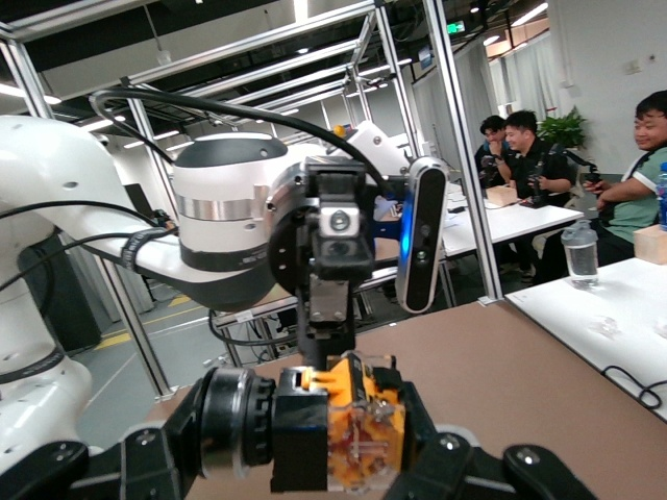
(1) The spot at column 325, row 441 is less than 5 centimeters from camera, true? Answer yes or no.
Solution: no
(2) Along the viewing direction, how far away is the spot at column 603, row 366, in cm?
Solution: Close to 88.5 centimeters.
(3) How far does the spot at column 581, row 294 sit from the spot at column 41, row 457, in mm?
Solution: I get 1378 millimeters.
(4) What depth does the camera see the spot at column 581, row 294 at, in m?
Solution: Looks like 1.210 meters.
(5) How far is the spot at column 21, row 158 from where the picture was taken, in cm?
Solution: Somewhere near 40.3 centimeters.
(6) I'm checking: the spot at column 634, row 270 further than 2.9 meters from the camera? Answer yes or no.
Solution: no
